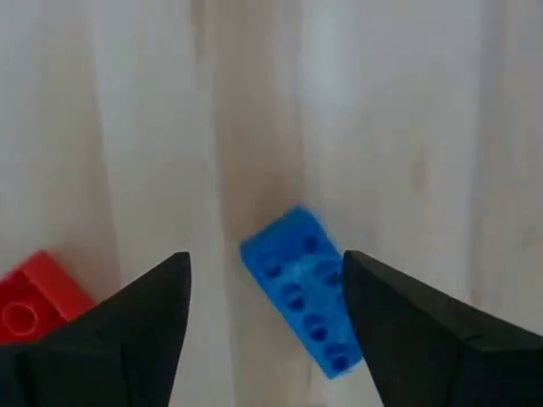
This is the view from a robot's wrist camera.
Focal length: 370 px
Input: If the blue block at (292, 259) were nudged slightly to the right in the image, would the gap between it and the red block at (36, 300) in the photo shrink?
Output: No.
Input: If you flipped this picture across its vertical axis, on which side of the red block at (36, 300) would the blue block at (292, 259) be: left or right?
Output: Left.
